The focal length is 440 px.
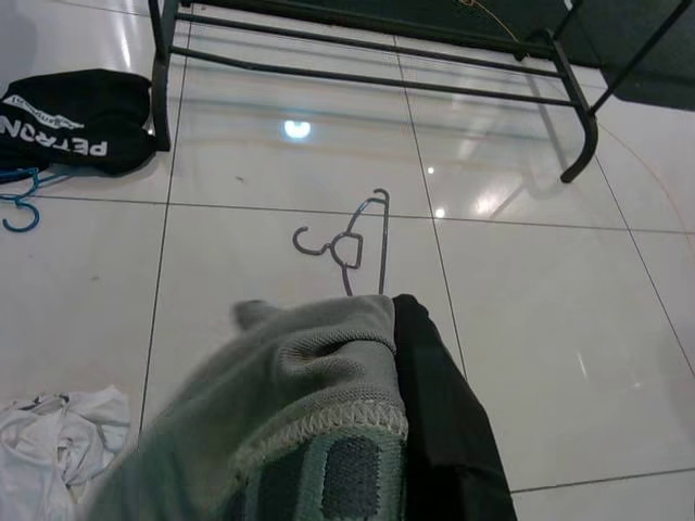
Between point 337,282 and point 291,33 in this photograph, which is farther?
point 291,33

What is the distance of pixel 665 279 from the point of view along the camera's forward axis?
1049 millimetres

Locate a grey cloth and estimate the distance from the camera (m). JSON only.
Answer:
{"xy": [310, 380], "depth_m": 0.076}

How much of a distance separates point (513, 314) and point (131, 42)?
3.345 ft

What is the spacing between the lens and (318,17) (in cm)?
116.2

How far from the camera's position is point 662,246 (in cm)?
110.2

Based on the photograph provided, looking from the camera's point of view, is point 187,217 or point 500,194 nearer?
point 187,217

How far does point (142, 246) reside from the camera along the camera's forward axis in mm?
753

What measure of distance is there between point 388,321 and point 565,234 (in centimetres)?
106.1

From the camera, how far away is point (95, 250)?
0.729m

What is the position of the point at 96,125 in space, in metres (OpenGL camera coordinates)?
(-0.473, 0.241, -0.792)

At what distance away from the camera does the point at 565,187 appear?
1108 millimetres

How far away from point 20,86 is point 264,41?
0.530 metres

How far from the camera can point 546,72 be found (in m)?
1.240

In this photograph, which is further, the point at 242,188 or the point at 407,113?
the point at 407,113

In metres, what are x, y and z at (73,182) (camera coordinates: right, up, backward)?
(-0.503, 0.132, -0.774)

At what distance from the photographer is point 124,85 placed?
853 mm

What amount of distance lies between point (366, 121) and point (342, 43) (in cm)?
25.3
